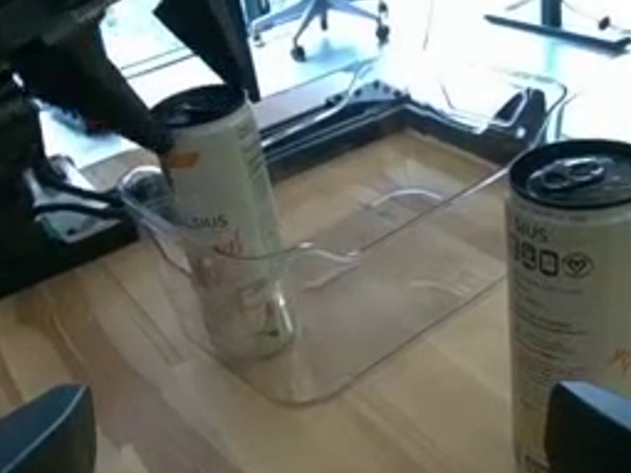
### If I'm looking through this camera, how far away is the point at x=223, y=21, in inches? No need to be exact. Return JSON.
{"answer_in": 18}

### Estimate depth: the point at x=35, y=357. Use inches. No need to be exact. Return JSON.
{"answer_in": 21}

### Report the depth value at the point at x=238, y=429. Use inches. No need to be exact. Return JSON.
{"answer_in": 17}

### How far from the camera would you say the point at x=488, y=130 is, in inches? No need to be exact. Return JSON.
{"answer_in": 26}

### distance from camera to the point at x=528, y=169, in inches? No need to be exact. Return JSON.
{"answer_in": 13}

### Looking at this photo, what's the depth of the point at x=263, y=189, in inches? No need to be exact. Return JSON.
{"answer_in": 17}

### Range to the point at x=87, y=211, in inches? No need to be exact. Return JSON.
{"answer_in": 26}

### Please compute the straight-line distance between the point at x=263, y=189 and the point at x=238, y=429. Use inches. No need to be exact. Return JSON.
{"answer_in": 5}

